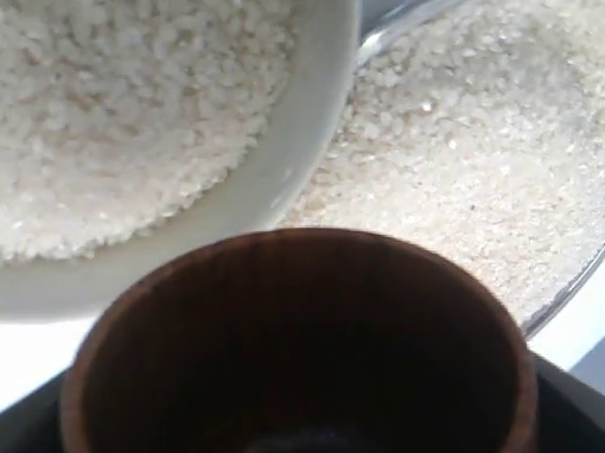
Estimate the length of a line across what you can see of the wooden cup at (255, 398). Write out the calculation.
True size ≈ 7.0 cm
Endpoints: (62, 398), (535, 398)
Size in pixels = 535 - 62 = 473 px
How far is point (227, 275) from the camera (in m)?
0.11
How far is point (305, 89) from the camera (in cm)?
14.9
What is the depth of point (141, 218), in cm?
16.0
